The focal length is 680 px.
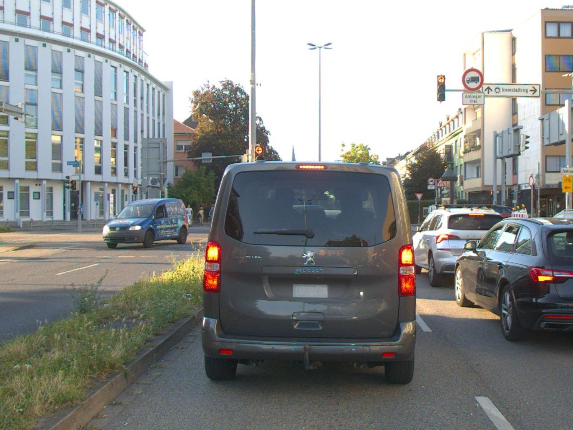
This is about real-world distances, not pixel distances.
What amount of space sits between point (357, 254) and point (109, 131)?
2580 inches

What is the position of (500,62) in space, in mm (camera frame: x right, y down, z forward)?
(21140, -14421, 65515)

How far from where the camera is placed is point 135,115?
7343 centimetres

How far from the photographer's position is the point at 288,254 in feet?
18.0

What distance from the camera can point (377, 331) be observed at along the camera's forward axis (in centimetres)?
545

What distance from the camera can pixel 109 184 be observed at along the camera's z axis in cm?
7060

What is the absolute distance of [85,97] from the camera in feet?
213

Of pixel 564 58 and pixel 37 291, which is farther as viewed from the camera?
pixel 564 58

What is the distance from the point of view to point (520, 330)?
7.80m

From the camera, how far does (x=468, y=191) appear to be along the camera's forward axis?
7081 centimetres

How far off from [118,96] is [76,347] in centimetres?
6589

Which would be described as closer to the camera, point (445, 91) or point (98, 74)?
point (445, 91)

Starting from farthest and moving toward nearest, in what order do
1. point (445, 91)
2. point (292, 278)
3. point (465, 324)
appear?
point (445, 91)
point (465, 324)
point (292, 278)

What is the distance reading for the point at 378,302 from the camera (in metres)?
5.47

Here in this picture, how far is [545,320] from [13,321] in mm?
6936

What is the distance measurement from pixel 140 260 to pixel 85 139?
47573 mm

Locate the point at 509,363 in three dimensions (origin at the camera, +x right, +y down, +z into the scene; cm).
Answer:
(229, 145, 685)

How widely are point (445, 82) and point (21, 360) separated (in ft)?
59.8

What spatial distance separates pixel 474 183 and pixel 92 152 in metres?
37.8

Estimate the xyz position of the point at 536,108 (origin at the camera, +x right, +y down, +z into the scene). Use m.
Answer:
(22.37, -9.12, 59.00)

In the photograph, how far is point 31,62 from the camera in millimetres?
60630

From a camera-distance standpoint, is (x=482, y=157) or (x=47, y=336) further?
(x=482, y=157)

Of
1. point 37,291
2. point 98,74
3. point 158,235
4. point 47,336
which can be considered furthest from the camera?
point 98,74
